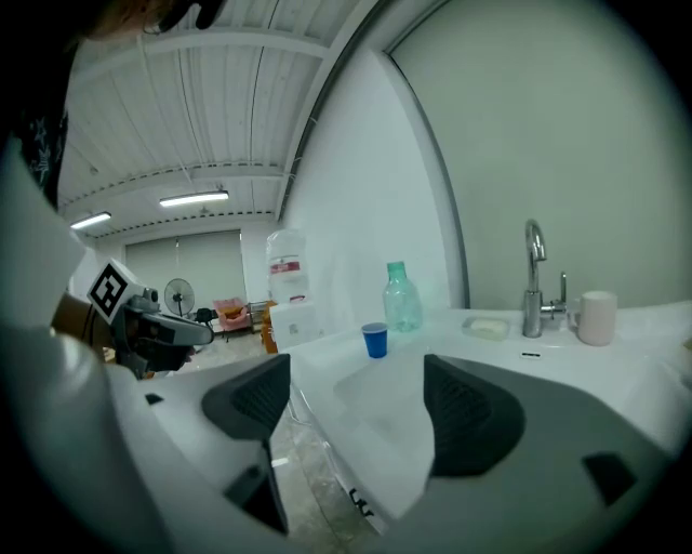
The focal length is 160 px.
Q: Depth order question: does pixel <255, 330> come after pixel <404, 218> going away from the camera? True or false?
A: true
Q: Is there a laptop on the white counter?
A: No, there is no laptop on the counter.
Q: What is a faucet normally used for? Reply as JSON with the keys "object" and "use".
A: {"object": "faucet", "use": "controlling and dispensing water"}
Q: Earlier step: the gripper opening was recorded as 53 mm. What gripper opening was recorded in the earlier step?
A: 53 mm
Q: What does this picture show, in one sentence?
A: A wrist or hand-held gripper camera looks over a white sink area with a faucet, cups, a bottle and a soap dish, with a large room in the background.
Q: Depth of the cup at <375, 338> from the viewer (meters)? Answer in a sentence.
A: In camera coordinates, the cup at <375, 338> has a depth of 0.38 m.
